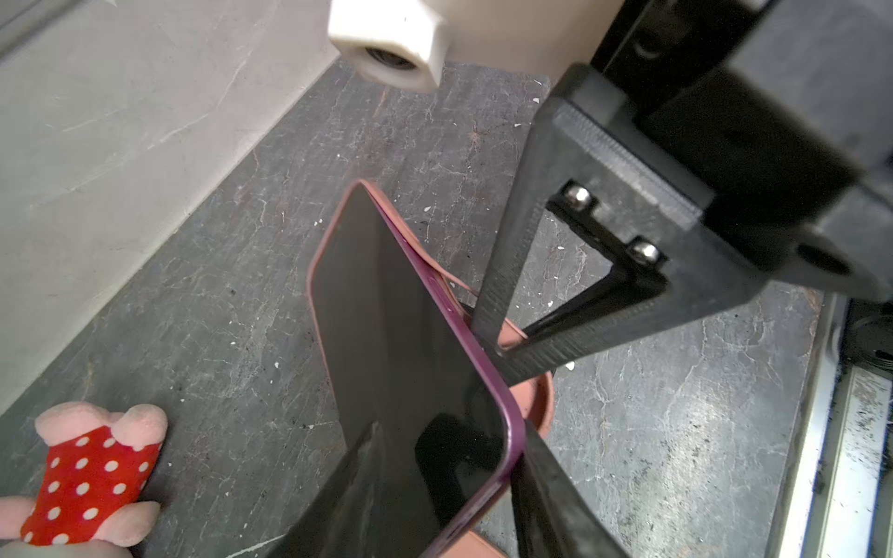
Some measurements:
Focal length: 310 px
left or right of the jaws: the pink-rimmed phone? left
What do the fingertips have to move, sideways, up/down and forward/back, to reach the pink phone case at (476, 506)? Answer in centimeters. right 0.8 cm, down 0.2 cm, back 1.5 cm
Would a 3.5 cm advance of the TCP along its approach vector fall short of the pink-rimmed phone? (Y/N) N
